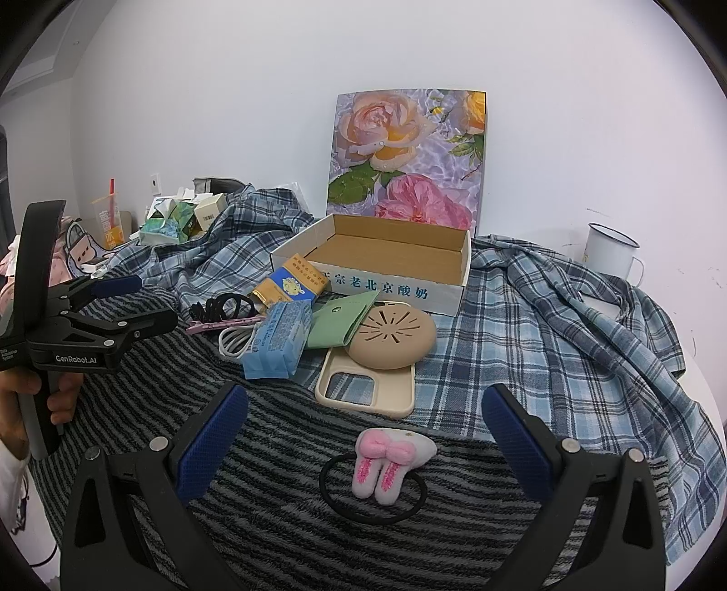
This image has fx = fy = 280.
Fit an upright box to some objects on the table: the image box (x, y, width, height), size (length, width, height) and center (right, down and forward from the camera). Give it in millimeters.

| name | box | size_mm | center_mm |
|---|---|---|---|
| bunny hair tie | [352, 428, 85, 78] | [47, 34, 25] | [12, 88, 127] |

